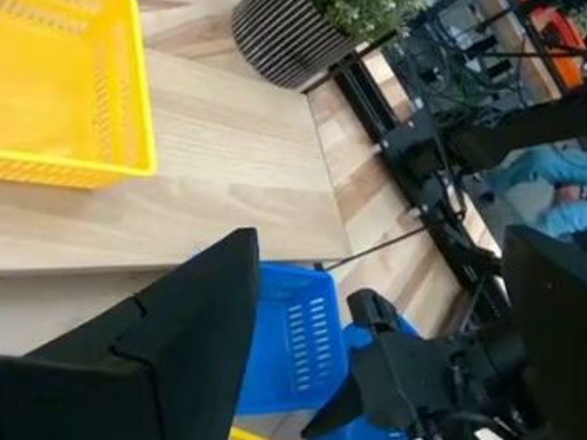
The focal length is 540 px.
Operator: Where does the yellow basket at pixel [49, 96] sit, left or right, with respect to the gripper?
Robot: left
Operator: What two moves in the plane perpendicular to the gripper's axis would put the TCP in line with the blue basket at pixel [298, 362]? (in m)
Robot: left: 0.041 m, down: 0.288 m
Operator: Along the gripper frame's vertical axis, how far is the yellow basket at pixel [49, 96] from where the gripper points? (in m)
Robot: down: 0.034 m
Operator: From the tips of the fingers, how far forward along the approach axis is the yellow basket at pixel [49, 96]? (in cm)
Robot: roughly 27.7 cm
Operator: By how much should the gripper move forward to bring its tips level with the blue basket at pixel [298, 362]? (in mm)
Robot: roughly 304 mm
